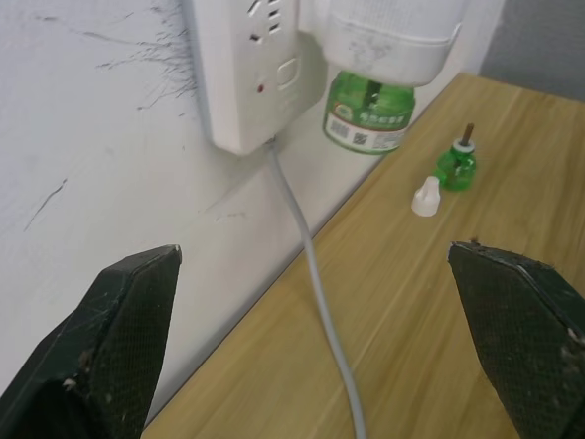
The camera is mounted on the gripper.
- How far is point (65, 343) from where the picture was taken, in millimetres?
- 61 millimetres.
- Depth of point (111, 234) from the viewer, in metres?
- 0.199 metres.
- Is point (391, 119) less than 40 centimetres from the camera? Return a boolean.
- True
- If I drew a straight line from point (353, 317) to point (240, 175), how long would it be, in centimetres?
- 16.6 centimetres.
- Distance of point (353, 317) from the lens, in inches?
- 13.5 inches.
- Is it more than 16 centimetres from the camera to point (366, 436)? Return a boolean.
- True
